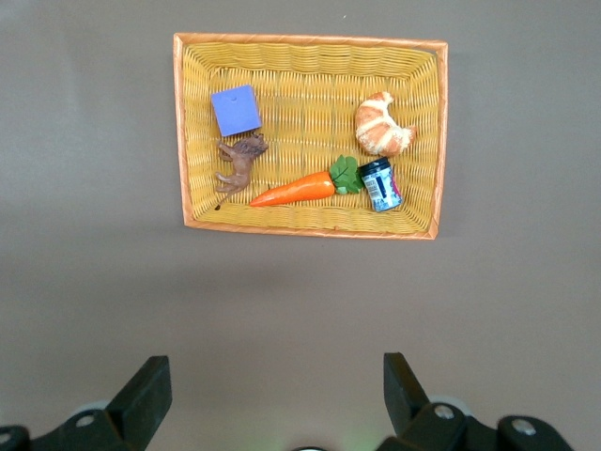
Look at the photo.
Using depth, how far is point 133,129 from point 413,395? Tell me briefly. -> roughly 61.8 centimetres
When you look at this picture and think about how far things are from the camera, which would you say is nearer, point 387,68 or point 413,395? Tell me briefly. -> I'd say point 413,395.
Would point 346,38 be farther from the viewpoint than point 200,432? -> nope
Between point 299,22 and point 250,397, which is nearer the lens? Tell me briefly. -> Point 299,22 sits closer.
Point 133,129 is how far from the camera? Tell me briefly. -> 60.0 centimetres from the camera.
